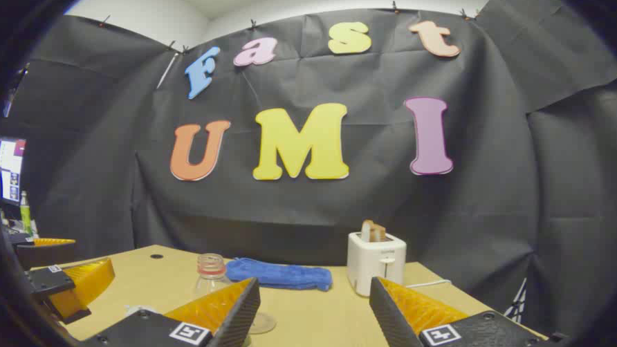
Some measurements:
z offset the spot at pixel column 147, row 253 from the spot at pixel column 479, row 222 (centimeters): 14.9
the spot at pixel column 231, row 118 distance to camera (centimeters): 97.8
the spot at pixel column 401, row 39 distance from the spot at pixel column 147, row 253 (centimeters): 161.2
